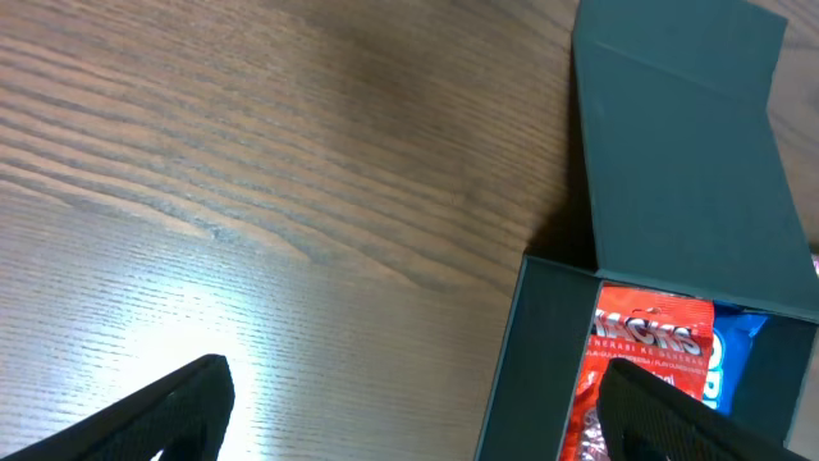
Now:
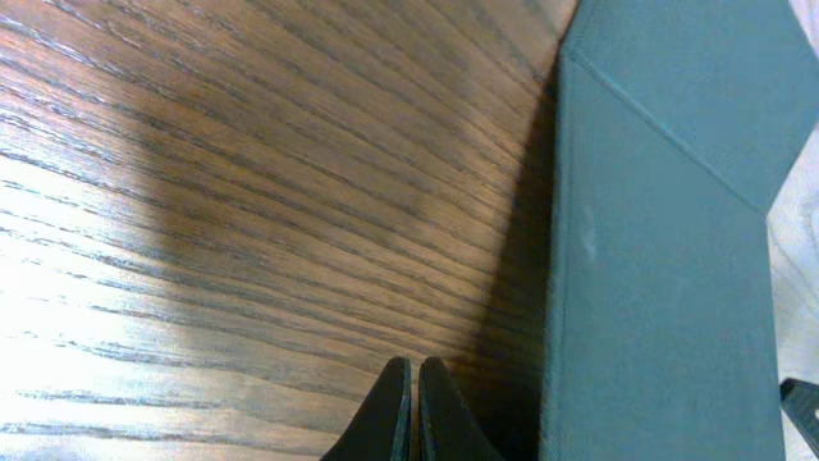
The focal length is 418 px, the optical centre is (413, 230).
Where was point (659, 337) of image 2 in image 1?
[655, 150]
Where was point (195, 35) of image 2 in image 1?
[442, 57]
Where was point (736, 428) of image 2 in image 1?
[738, 210]
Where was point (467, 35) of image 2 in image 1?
[528, 40]
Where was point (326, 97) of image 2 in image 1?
[481, 71]
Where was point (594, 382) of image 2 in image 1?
[610, 154]
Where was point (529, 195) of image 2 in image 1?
[574, 103]
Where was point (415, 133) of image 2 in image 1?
[515, 80]
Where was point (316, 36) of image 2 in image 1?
[475, 51]
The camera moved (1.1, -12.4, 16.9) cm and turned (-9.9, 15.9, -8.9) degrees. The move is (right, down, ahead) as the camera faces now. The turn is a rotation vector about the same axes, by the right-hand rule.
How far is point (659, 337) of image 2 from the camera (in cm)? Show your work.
Same point in image 1: (655, 150)
Lens distortion: small
With the camera's turn undone = (655, 150) rotated by (9.9, -15.9, 8.9) degrees = (539, 113)
Disparity in y = 113 - 337 = -224 px
Pixels from centre = 113 - 230 = -117 px
Depth = (focal length * move down - pixels from centre * move ahead) / disparity = (418 * (-12.4) - (-117) * 16.9) / (-224) = (-5183.2 - (-1977.3)) / (-224) = -3205.9 / (-224) = 14.3 cm
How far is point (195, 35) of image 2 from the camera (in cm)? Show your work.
Same point in image 1: (442, 57)
Lens distortion: small
With the camera's turn undone = (442, 57) rotated by (9.9, -15.9, 8.9) degrees = (358, -40)
Disparity in x = 358 - 195 = 163 px
Pixels from centre = 358 - 413 = -55 px
Depth = (focal length * move right - pixels from centre * move ahead) / disparity = (418 * 1.1 - (-55) * 16.9) / 163 = (459.8 - (-929.5)) / 163 = 1389.3 / 163 = 8.5 cm
